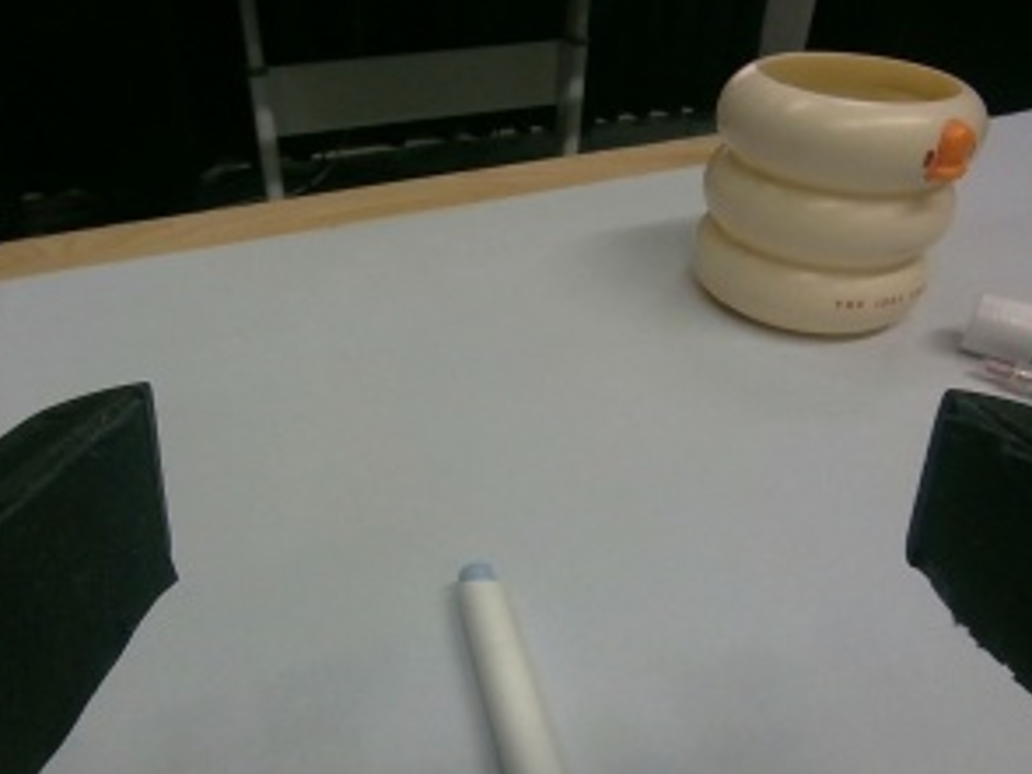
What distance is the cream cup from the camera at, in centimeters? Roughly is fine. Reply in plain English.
29 cm.
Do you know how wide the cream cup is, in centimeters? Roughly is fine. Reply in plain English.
I'd say 10 cm.
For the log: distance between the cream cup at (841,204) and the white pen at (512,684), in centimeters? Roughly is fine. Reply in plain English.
It comes to 22 cm.
